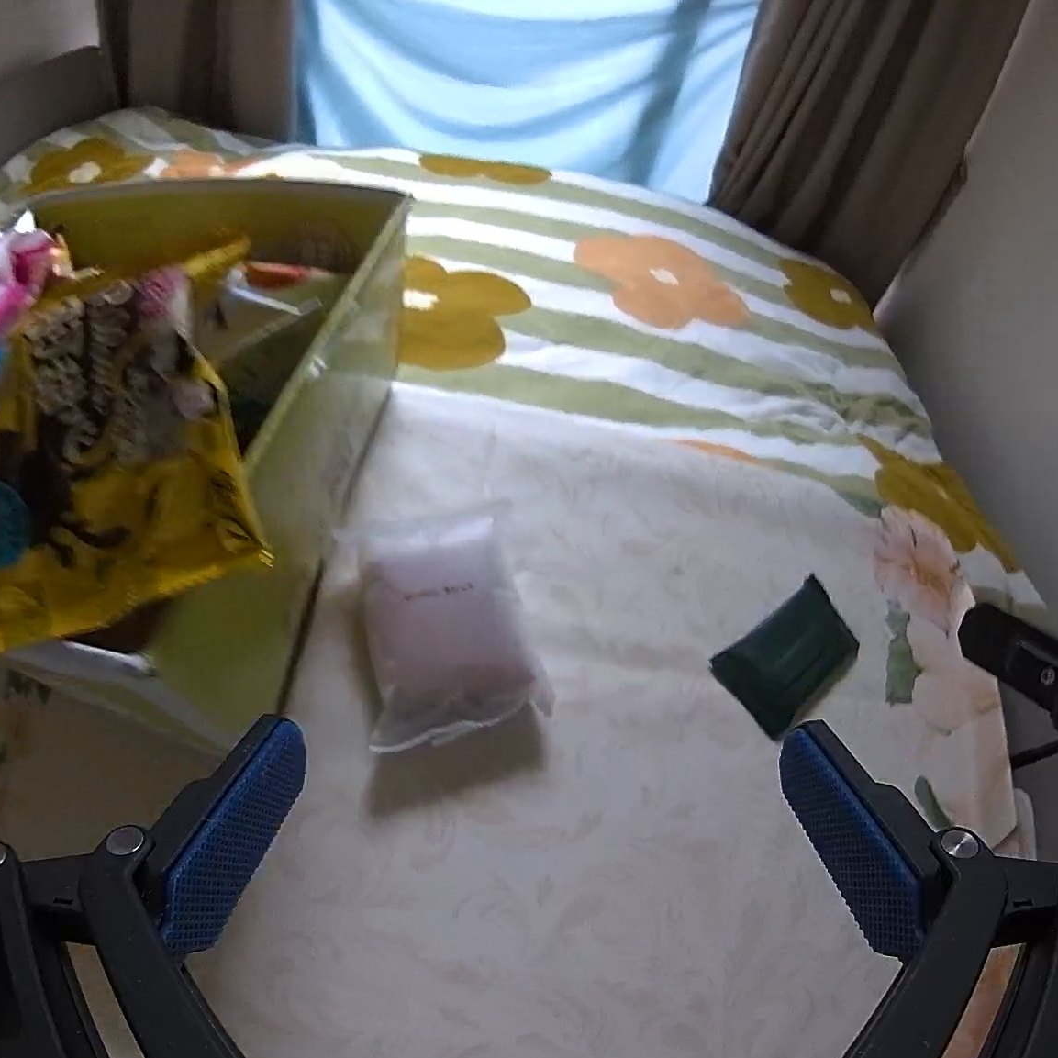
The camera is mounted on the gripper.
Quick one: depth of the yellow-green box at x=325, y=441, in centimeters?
Estimated at 19.8 centimeters.
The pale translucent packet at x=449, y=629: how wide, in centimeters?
About 6.5 centimeters across.
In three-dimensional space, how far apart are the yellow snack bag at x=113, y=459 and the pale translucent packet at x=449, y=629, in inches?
That's roughly 5.7 inches.
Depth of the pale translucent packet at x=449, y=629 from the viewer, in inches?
Roughly 8.7 inches from the viewpoint.
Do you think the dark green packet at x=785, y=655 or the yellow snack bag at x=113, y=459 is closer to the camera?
The yellow snack bag sits closer.
